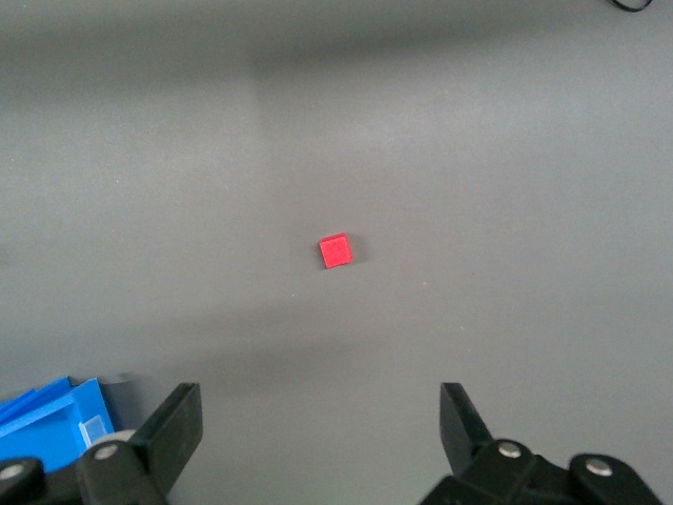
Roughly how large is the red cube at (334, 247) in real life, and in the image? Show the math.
Actual size ≈ 4.2 cm
Edge pixels: (331, 236), (340, 265)
Size in the image = sqrt((340 - 331)^2 + (265 - 236)^2) = 30 px
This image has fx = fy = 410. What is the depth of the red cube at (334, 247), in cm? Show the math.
Depth = focal length * actual size / size in the image = 410 * 4.2 / 30 = 57.4 cm
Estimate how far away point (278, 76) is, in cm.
53.5
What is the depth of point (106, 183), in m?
0.563
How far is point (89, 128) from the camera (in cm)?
55.0
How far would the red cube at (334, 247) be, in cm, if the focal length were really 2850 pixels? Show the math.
Depth = focal length * actual size / size in the image = 2850 * 4.2 / 30 = 399.0 cm
